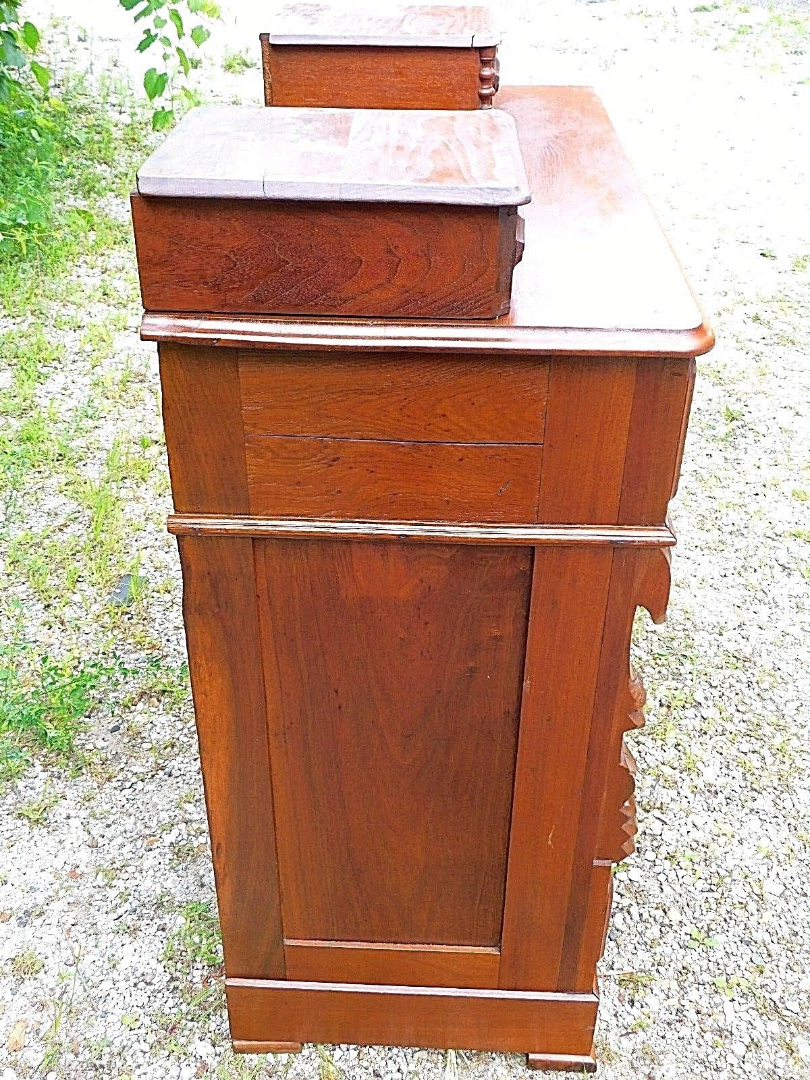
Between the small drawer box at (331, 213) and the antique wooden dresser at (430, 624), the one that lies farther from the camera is the antique wooden dresser.
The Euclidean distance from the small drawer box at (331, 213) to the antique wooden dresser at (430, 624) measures 0.42 m.
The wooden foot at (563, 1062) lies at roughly 1.80 m from the camera.
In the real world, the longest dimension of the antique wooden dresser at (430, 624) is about 0.93 m.
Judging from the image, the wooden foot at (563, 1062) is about 0.08 m long.
